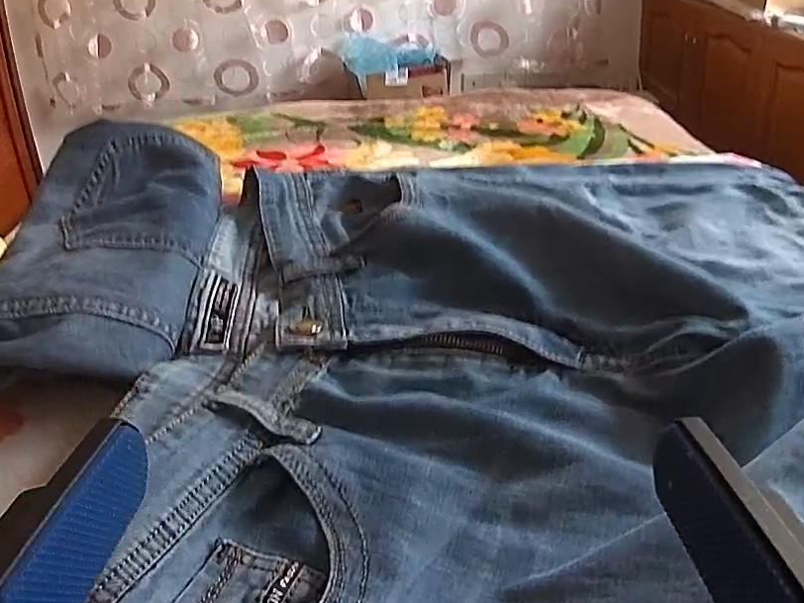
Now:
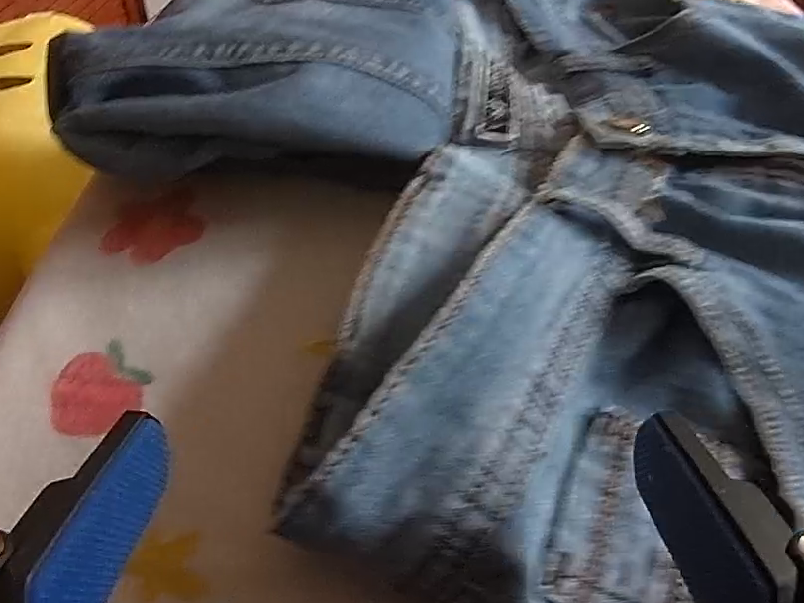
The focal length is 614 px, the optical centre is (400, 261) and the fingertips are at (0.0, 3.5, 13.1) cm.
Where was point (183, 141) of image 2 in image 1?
out of view
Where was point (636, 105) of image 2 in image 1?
[323, 307]
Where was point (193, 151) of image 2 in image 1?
[6, 376]
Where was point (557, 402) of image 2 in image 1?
[180, 536]
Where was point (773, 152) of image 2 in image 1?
[426, 333]
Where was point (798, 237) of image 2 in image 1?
[415, 407]
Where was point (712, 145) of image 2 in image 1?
[375, 334]
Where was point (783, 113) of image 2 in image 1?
[466, 286]
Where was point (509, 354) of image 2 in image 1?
[143, 507]
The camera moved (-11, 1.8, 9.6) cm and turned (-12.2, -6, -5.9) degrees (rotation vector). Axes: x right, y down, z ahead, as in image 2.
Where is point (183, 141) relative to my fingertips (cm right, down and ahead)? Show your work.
In image 1: out of view, so can't triangulate
Depth by eye ≈ 20.4 cm
Right of the camera ≈ -7.7 cm
Down from the camera ≈ -4.2 cm
Offset = (right, down, depth) − fingertips = (-7.7, -4.2, 20.4) − (0.0, 3.5, 13.1) = (-7.7, -7.7, 7.3) cm
If I closed now, would that point be between the fingertips? no
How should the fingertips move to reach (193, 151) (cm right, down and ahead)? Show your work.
In image 1: (6, 376)
Lens distortion: too large to triangulate
Depth by eye ≈ 20.5 cm
Right of the camera ≈ -7.3 cm
Down from the camera ≈ -3.8 cm
Offset = (right, down, depth) − fingertips = (-7.3, -3.8, 20.5) − (0.0, 3.5, 13.1) = (-7.3, -7.3, 7.4) cm
If I closed now, would that point be between the fingertips? no
